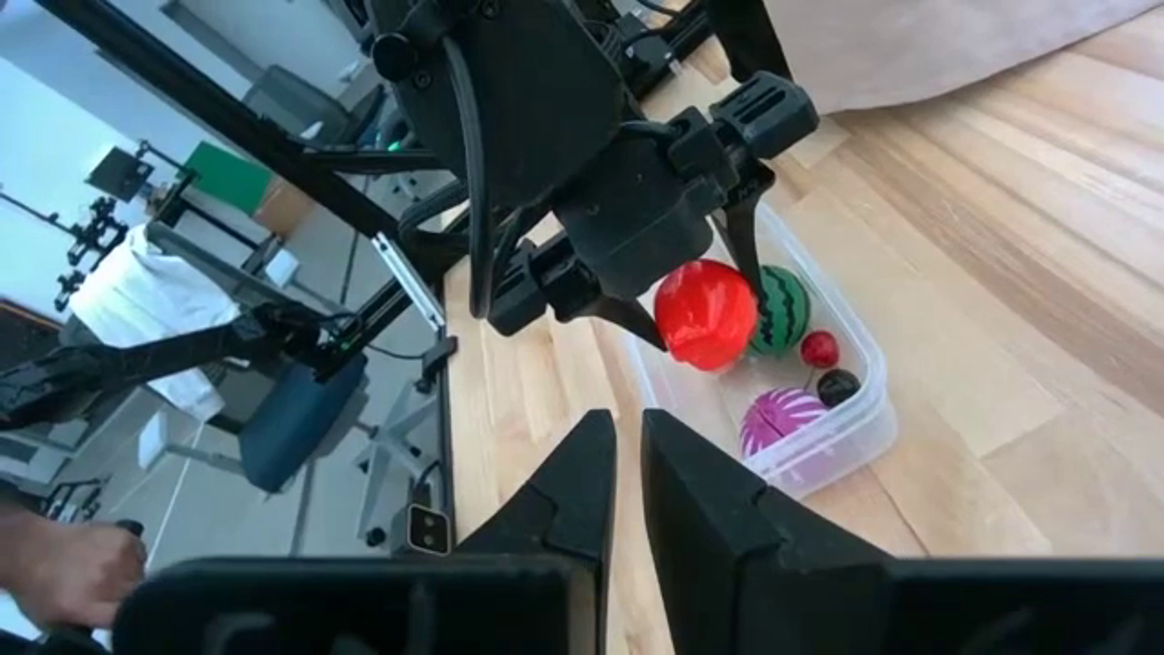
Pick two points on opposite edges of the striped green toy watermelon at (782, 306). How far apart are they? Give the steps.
True span ≈ 5.3 cm
Edge pixels: (775, 355), (788, 272)
Span in the image = √((788 - 775)² + (355 - 272)²) = 84 px
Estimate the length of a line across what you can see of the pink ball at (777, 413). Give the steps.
True span ≈ 4.5 cm
Edge pixels: (742, 433), (810, 395)
Span in the image = √((810 - 742)² + (433 - 395)²) = 78 px
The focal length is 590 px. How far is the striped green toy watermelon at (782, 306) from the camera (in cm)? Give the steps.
Depth = focal length · true span / span in the image = 590 · 5.3 / 84 = 37.2 cm
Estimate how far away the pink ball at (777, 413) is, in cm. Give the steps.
Depth = focal length · true span / span in the image = 590 · 4.5 / 78 = 34.0 cm
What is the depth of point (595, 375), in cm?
52.6
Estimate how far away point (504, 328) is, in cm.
30.1
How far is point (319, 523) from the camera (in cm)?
235.7
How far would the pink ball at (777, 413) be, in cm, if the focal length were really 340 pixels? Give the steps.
Depth = focal length · true span / span in the image = 340 · 4.5 / 78 = 19.6 cm
